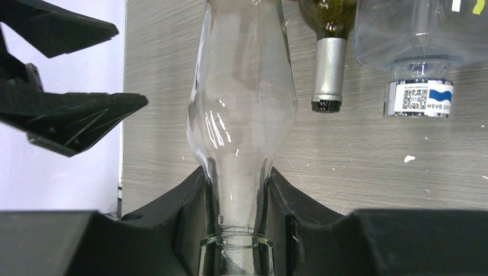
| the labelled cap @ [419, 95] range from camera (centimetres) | 13.8 |
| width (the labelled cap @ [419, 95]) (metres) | 0.021 |
